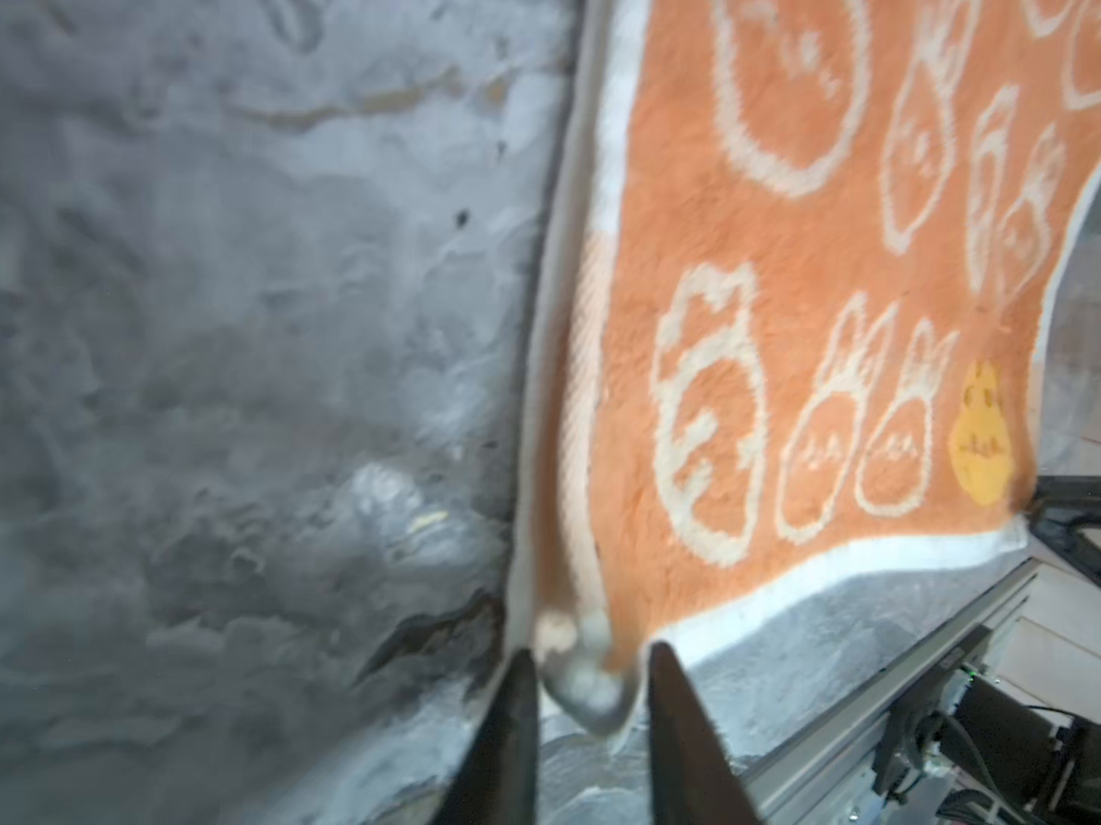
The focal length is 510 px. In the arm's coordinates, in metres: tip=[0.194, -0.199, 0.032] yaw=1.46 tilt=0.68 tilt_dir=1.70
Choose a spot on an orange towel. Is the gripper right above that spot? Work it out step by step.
Orange towel: at (862, 90)
Where the gripper would land: (587, 676)
Error right in the image ~ 0.080 m
Error up in the image ~ 0.101 m
Image right, in the arm's axes = (cos(yaw), sin(yaw)) = (cos(1.46), sin(1.46)) = (0.111, 0.994)
Image up, in the arm's axes = (-sin(yaw), cos(yaw)) = (-0.994, 0.111)
Move = error right * image right + error up * image up = 0.080 * (0.111, 0.994) + 0.101 * (-0.994, 0.111) = (-0.092, 0.091) m
Target = tip + move = (0.194, -0.199) + (-0.092, 0.091) = (0.102, -0.108) m
Length of the move = sqrt((-0.092)**2 + 0.091**2) = 0.129 m
Lined up (within 0.02 m)? 0.129 >= 0.02, so no
